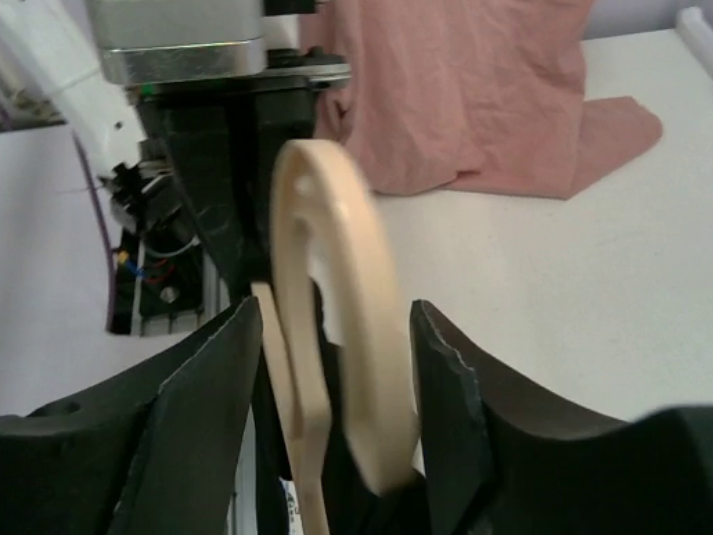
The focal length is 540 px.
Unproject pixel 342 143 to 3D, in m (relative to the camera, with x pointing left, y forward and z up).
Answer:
(0.014, 0.537, 0.124)

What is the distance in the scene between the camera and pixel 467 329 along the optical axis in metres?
0.557

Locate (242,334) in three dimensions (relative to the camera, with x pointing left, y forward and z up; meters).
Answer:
(0.027, 0.128, -0.016)

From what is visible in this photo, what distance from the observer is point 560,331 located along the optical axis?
0.549 metres

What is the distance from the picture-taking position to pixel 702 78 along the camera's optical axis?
752mm

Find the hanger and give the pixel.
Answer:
[360,257]

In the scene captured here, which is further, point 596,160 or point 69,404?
point 596,160

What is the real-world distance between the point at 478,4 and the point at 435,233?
24.8cm

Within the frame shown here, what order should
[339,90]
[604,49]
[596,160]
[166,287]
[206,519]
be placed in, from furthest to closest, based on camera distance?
[604,49], [596,160], [166,287], [339,90], [206,519]

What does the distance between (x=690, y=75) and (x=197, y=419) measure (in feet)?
2.909

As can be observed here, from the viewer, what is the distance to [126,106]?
486 mm

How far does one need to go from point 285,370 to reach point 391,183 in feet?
1.501

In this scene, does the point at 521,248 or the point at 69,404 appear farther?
the point at 521,248

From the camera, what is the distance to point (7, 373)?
0.559 metres

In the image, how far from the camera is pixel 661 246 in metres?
0.600

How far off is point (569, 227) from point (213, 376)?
0.589 metres

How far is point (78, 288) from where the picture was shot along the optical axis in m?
0.614

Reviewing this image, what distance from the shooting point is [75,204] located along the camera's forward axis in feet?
2.255
